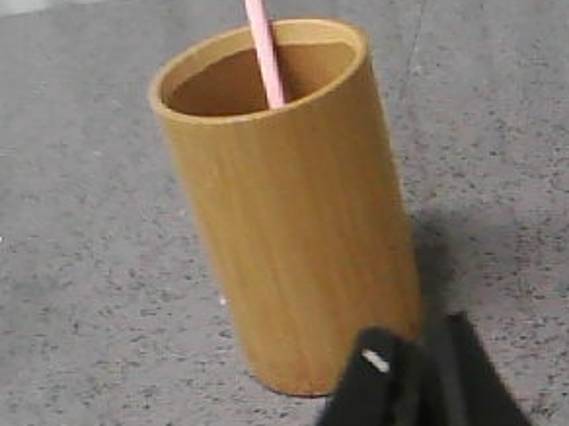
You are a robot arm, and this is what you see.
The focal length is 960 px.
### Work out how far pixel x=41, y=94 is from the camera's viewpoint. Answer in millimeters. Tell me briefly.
Roughly 718 millimetres.

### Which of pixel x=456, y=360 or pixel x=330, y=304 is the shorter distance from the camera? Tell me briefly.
That's pixel x=456, y=360.

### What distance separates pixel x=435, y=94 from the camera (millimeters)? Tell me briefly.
I'd say 568 millimetres.

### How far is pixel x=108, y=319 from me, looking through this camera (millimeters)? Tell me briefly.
It's about 473 millimetres away.

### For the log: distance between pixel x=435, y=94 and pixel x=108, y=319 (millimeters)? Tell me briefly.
Roughly 231 millimetres in a straight line.

